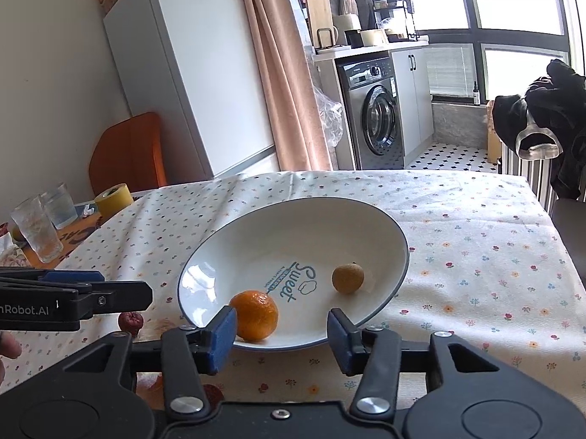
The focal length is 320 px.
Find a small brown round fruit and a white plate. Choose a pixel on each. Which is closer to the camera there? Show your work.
Small brown round fruit: at (348, 278), depth ≈ 25.9 cm
White plate: at (284, 249), depth ≈ 34.2 cm
Compare the depths: 25.9 < 34.2
Answer: small brown round fruit
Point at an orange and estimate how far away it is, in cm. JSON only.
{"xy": [255, 309], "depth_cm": 21.4}
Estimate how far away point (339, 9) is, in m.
2.05
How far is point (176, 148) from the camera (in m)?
1.16
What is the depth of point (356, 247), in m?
0.30
